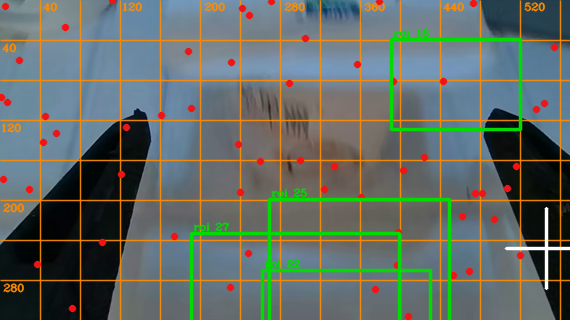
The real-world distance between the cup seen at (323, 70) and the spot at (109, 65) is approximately 10 cm.
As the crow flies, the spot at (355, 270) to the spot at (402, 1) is 7 cm.
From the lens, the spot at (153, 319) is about 12 cm away.
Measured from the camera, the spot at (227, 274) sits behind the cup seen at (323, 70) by 4 cm.
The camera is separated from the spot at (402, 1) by 9 cm.
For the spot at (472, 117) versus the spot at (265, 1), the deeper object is the spot at (472, 117).
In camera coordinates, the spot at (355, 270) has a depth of 13 cm.
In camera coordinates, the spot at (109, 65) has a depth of 16 cm.
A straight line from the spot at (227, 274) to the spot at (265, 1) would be 8 cm long.
